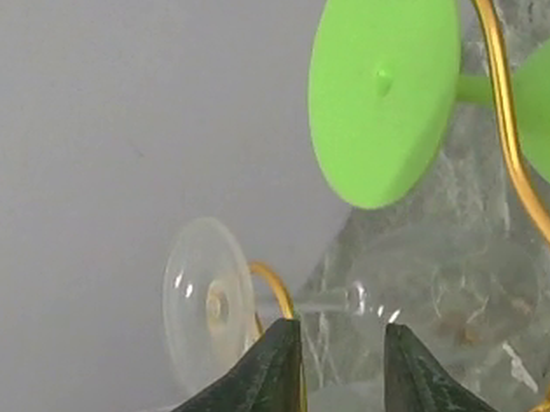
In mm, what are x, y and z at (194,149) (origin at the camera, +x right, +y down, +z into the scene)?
(-54, -38, 480)

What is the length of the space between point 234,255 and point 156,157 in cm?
23.9

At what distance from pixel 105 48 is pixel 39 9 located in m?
0.04

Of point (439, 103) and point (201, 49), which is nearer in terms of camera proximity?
point (439, 103)

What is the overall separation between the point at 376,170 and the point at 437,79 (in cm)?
3.5

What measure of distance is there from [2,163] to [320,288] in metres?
0.31

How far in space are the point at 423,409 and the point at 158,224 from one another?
42.8 centimetres

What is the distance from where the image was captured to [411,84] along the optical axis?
0.597 feet

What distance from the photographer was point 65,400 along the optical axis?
614 millimetres

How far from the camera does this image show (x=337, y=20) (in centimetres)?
21.1

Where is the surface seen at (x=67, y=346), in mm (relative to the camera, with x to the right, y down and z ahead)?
(-166, 114, 565)

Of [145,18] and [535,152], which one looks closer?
[535,152]

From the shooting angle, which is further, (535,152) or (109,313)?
(109,313)

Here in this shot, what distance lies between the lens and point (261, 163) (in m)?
0.52

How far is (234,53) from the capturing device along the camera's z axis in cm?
44.0

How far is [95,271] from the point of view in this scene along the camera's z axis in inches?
20.49

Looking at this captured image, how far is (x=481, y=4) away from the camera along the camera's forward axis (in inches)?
6.44

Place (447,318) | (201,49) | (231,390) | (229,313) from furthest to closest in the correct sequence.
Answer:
(447,318) → (201,49) → (229,313) → (231,390)

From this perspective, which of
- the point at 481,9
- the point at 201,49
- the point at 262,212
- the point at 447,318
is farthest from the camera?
the point at 262,212

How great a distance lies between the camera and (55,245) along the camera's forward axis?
48.5 centimetres

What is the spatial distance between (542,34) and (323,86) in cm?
29.3

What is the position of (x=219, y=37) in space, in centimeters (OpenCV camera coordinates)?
(-3.3, -10.1, 42.7)

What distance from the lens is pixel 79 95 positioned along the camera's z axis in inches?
16.29
